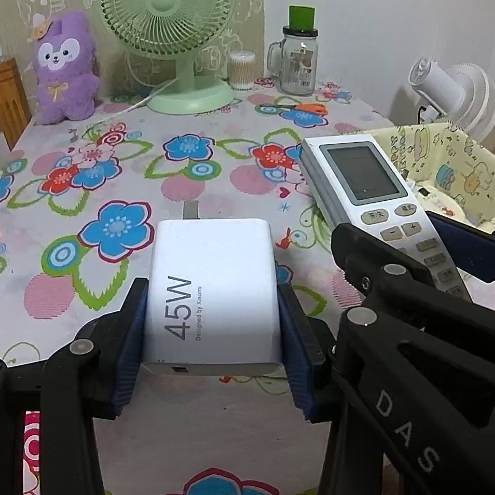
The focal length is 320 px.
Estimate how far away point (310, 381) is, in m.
0.064
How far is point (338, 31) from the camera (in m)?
0.671
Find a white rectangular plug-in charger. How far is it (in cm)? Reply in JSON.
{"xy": [213, 304], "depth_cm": 10.0}
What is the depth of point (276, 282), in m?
0.106
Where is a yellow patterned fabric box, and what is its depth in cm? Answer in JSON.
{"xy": [435, 154], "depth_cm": 32.1}
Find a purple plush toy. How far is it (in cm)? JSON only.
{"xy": [64, 61], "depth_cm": 51.1}
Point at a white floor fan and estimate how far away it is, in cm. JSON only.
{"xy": [461, 94], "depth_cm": 62.0}
